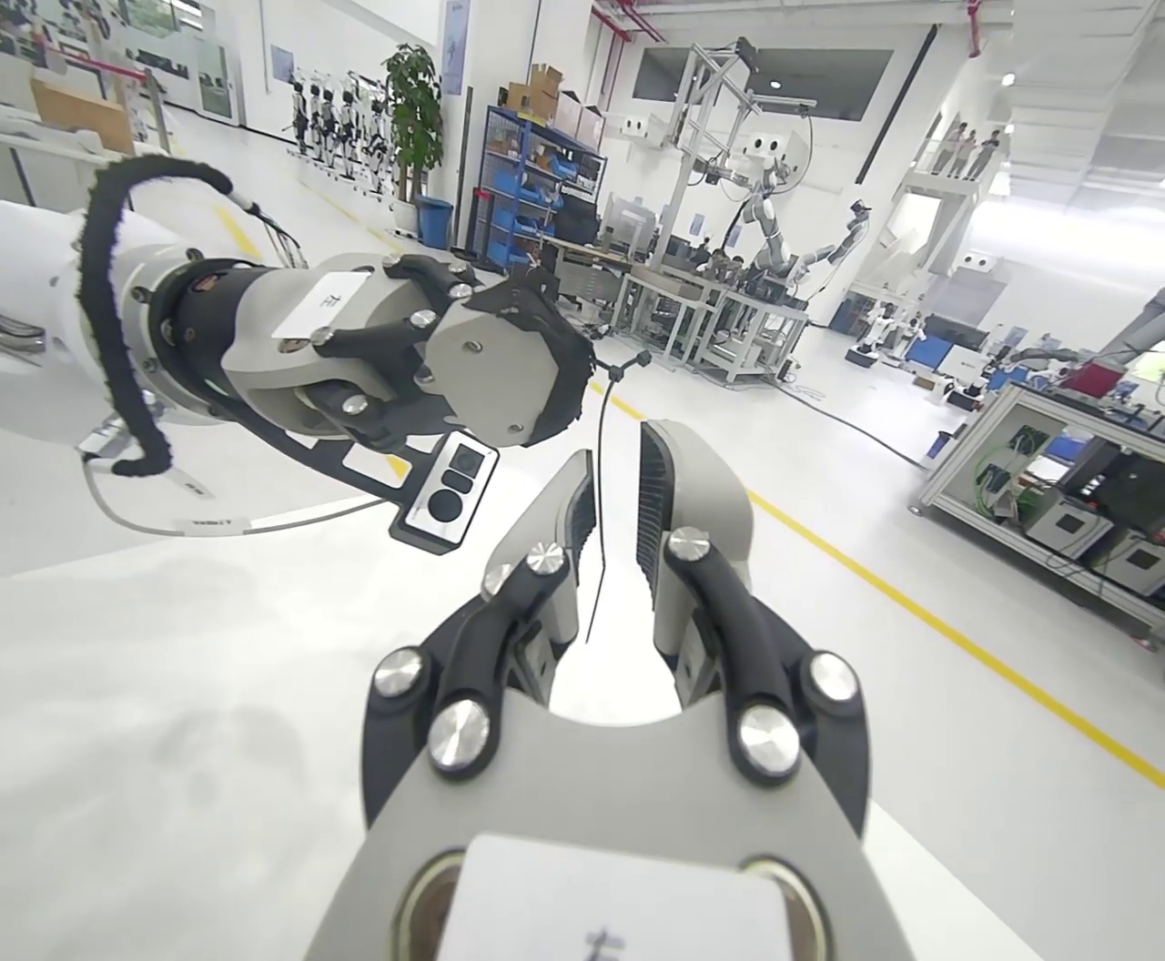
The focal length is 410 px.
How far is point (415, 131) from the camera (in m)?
4.34
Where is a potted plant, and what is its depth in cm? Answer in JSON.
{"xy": [414, 91], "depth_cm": 417.1}
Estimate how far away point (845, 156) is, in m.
5.00
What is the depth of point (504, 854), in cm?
4.7
